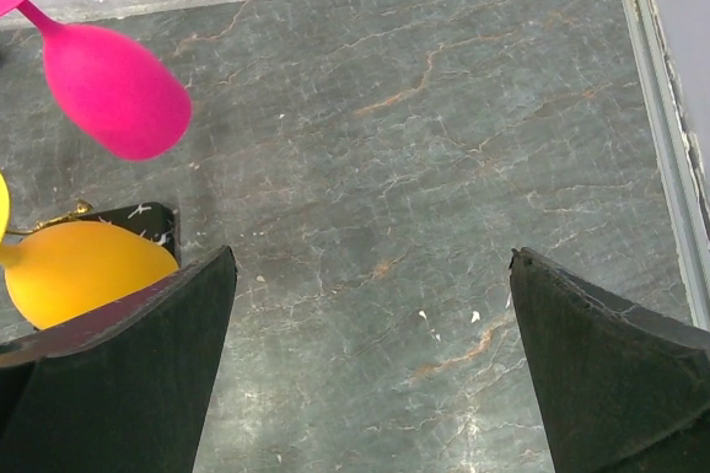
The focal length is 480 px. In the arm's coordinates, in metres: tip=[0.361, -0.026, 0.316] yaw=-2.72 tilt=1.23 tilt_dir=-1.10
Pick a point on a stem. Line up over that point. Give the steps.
Stem: at (39, 20)
Where the gripper would land: (417, 338)
Offset right in the picture ~ -0.213 m
Offset up in the picture ~ 0.171 m
Picture right, in the arm's axes = (cos(yaw), sin(yaw)) = (cos(-2.72), sin(-2.72)) = (-0.912, -0.409)
Picture up, in the arm's axes = (-sin(yaw), cos(yaw)) = (0.409, -0.912)
Move = offset right * picture right + offset up * picture up = -0.213 * (-0.912, -0.409) + 0.171 * (0.409, -0.912) = (0.264, -0.069) m
Goal = tip + move = (0.361, -0.026) + (0.264, -0.069) = (0.625, -0.095) m
Distance to move = sqrt(0.264**2 + (-0.069)**2) = 0.273 m
Lined up to begin with (within 0.02 m)? 0.273 >= 0.02, so no
